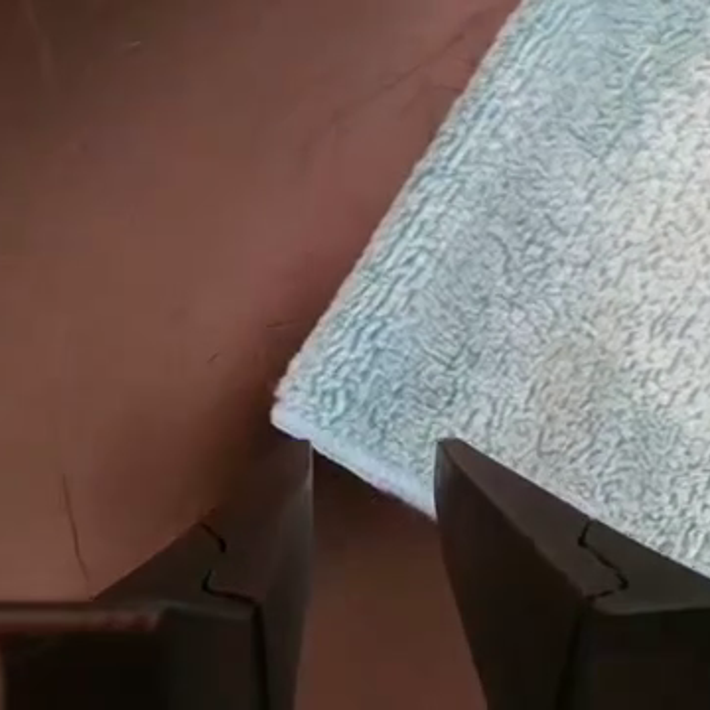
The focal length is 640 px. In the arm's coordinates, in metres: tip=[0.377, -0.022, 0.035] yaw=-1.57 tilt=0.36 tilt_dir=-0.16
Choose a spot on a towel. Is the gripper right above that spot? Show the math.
Towel: at (639, 304)
Where the gripper would land: (356, 448)
Gap right in the image: about 0.067 m
Gap up in the image: about 0.033 m
Image right, in the arm's axes = (cos(yaw), sin(yaw)) = (cos(-1.57), sin(-1.57)) = (0.001, -1.000)
Image up, in the arm's axes = (-sin(yaw), cos(yaw)) = (1.000, 0.001)
Move = gap right * image right + gap up * image up = 0.067 * (0.001, -1.000) + 0.033 * (1.000, 0.001) = (0.033, -0.067) m
Goal = tip + move = (0.377, -0.022) + (0.033, -0.067) = (0.410, -0.089) m
Distance to move = sqrt(0.033^2 + (-0.067)^2) = 0.075 m
Lined up (within 0.02 m)? 0.075 >= 0.02, so no
